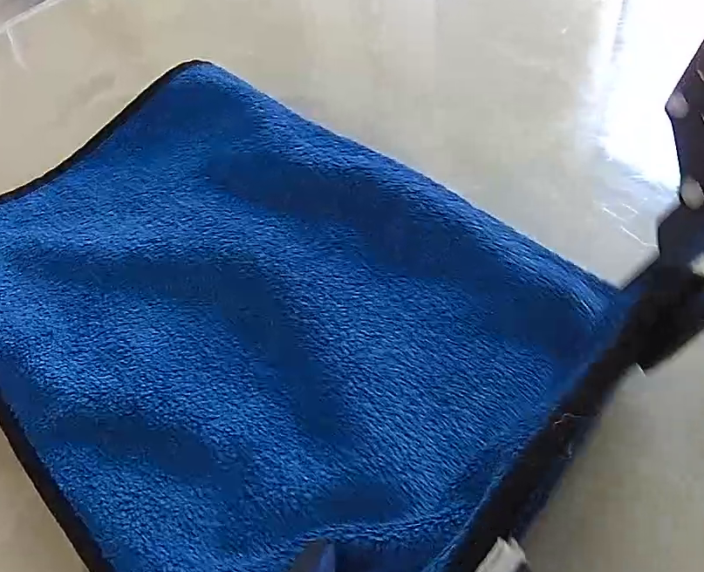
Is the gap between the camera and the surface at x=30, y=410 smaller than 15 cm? no
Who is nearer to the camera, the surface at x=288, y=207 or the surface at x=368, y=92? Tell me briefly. The surface at x=288, y=207, by the look of it.
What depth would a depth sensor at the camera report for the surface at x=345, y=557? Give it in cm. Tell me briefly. 15.9 cm from the camera.
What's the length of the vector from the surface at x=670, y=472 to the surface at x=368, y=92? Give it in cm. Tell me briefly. It comes to 25.7 cm.
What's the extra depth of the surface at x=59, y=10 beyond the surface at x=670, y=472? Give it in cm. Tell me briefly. The surface at x=59, y=10 is farther by 33.6 cm.
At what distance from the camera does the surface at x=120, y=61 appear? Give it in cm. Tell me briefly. It's roughly 41.9 cm from the lens.
